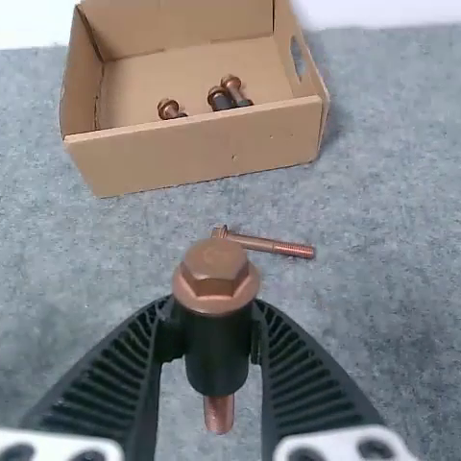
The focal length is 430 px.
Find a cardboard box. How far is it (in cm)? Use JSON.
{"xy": [138, 52], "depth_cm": 45.0}
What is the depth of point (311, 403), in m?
0.088
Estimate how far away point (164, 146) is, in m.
0.321
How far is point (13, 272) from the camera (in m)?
0.328
